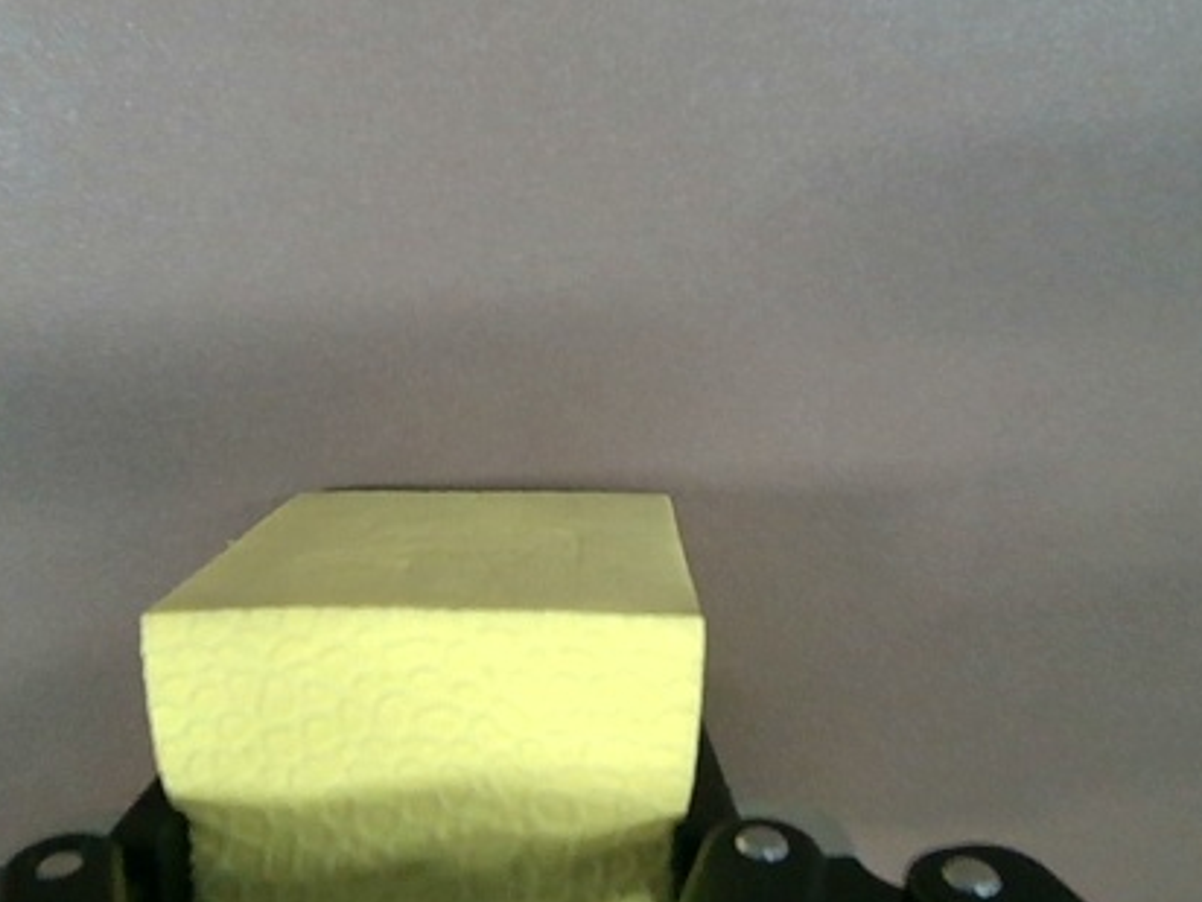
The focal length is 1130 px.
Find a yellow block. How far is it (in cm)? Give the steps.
Location: (427, 699)
Edges: (159, 757), (692, 757)
Size in pixels = 692 - 159 = 533 px
True size ≈ 5.7 cm
Distance from the camera = focal length · true size / size in pixels = 1130 · 5.7 / 533 = 12.1 cm
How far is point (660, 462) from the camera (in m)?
0.18
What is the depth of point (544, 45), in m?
0.17
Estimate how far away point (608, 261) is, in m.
0.18
